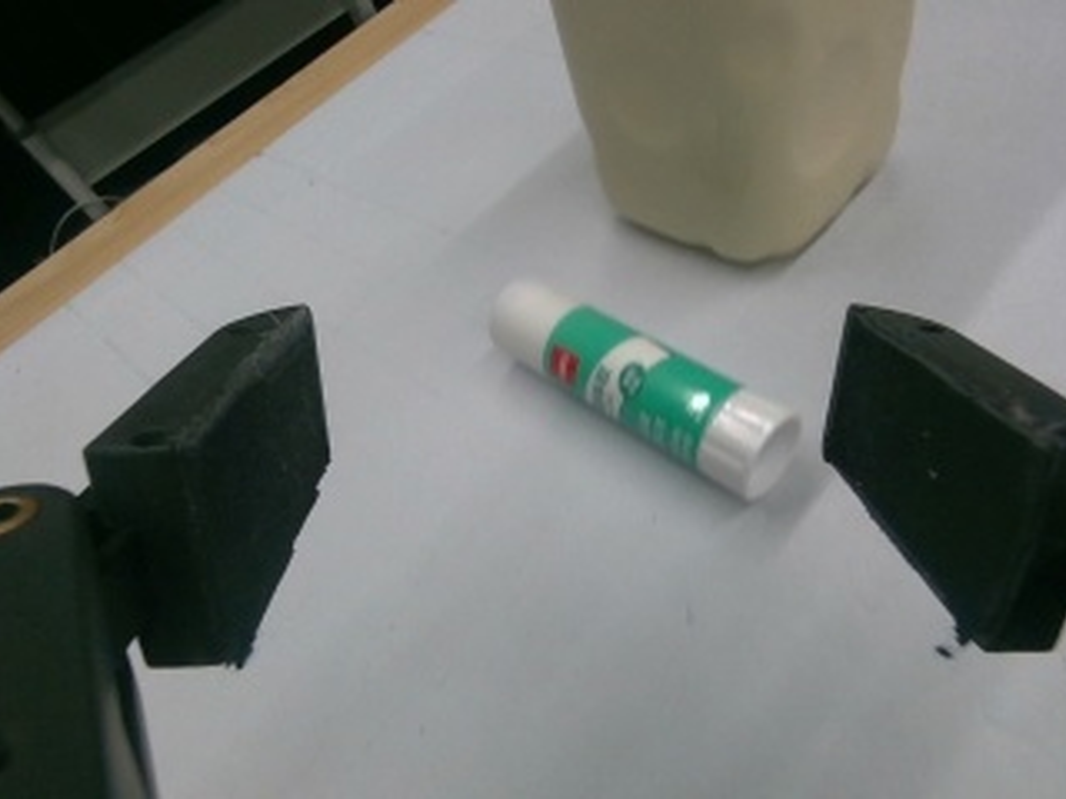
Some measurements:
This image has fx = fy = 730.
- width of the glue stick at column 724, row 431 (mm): 23
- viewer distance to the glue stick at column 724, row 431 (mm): 178
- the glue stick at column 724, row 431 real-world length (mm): 97
